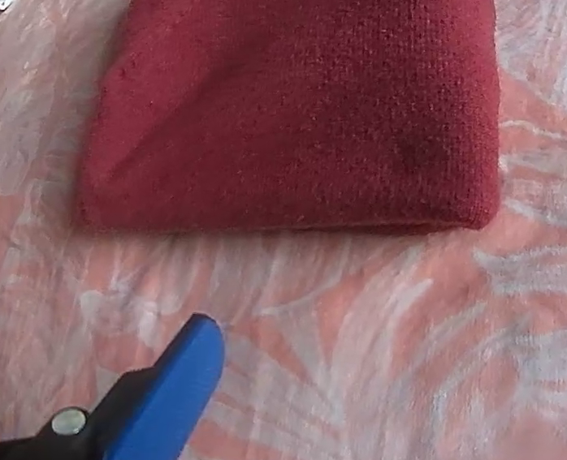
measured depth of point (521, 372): 18.9 centimeters.
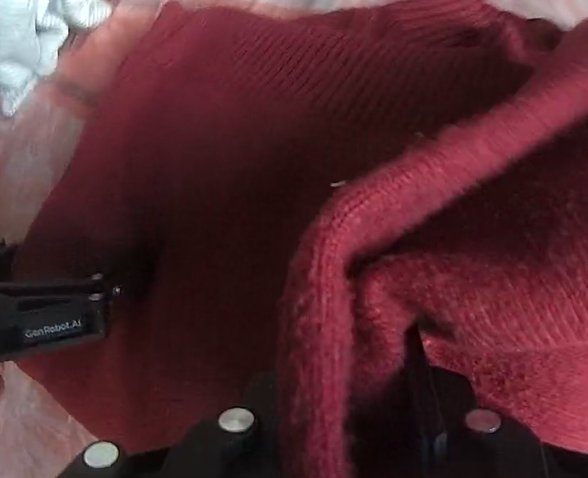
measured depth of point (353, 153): 22.1 centimeters.
